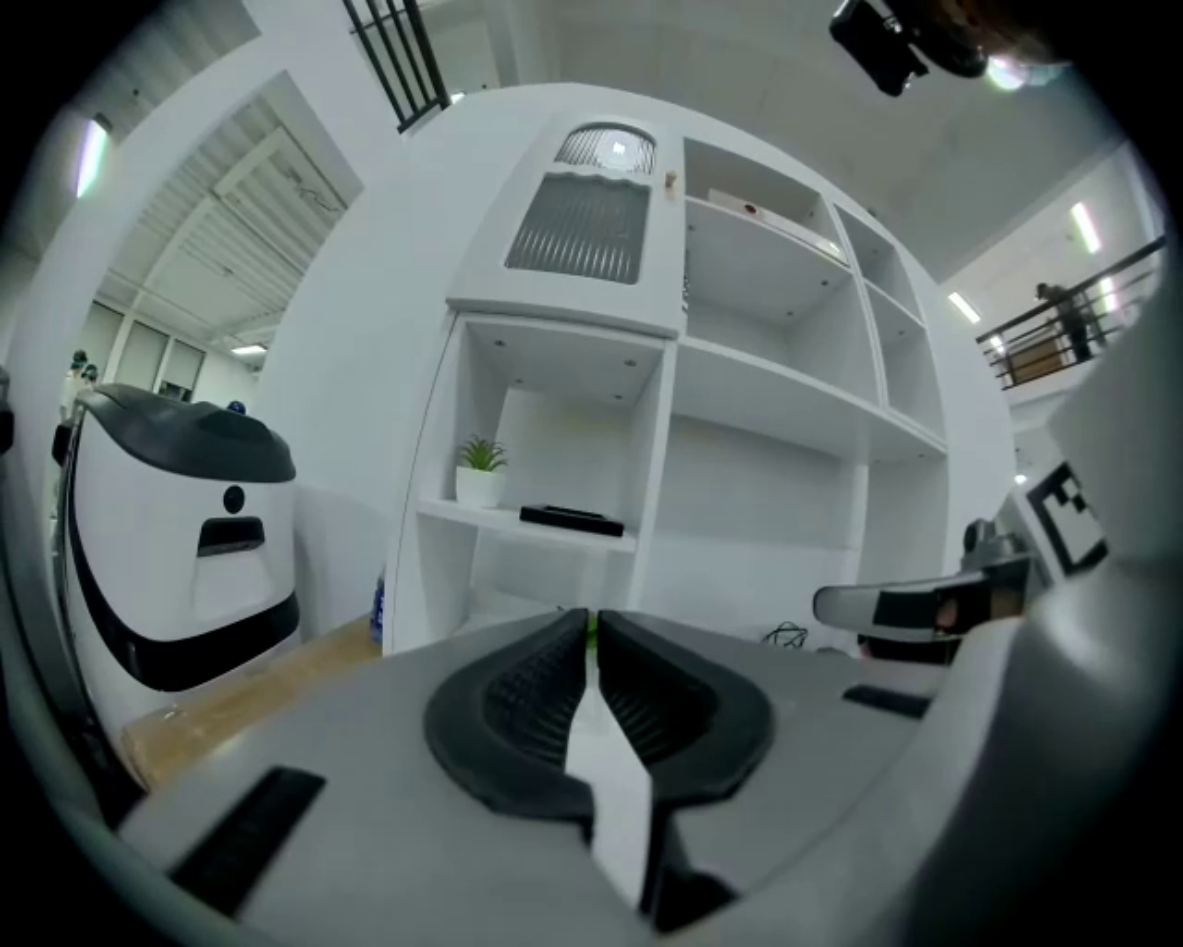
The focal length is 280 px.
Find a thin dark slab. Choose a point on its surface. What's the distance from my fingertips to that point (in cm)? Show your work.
Where the fingertips would meet: pixel (609, 600), depth ≈ 11.0 cm
Thin dark slab: pixel (570, 524), depth ≈ 29.4 cm
Forward = object depth - fingertip depth = 29.4 - 11.0 = 18.4 cm
Right of the fingertips ≈ -2.9 cm
Down from the fingertips ≈ 0.2 cm
Total distance = sqrt(forward^2 + right^2 + down^2) = sqrt(18.4^2 + (-2.9)^2 + 0.2^2) = 18.6 cm
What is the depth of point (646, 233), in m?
0.324
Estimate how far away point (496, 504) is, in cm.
35.9
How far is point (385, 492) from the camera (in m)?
0.613
